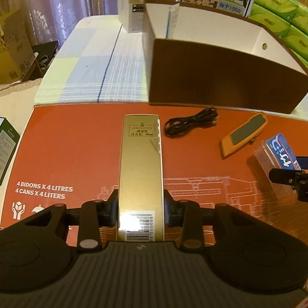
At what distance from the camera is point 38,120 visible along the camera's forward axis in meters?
0.250

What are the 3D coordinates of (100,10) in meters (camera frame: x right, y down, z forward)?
(-0.373, -1.070, 0.946)

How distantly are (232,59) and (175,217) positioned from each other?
0.716 feet

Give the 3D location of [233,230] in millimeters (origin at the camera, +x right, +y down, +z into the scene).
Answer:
(35, 33, 66)

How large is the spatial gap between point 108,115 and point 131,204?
0.595ft

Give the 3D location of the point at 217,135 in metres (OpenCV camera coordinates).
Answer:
(0.101, -0.030, 0.270)

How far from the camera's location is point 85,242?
6.0cm

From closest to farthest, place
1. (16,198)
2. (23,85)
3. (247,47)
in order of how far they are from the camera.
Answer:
1. (16,198)
2. (247,47)
3. (23,85)

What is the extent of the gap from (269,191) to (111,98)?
0.977 ft

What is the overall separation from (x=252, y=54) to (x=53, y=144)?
31.8cm

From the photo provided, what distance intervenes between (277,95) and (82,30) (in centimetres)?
52.5

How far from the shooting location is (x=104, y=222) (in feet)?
0.323

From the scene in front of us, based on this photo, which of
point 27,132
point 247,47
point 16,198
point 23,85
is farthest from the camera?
point 23,85

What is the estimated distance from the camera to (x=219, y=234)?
76 mm

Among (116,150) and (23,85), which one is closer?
(116,150)

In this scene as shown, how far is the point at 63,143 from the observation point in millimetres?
236

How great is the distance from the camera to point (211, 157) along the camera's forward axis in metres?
0.249

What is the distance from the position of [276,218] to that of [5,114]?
0.948 metres

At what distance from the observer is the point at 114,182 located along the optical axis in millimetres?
218

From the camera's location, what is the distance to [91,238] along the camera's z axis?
0.208ft

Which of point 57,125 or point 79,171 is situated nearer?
point 79,171

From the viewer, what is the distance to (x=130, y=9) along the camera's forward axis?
334mm
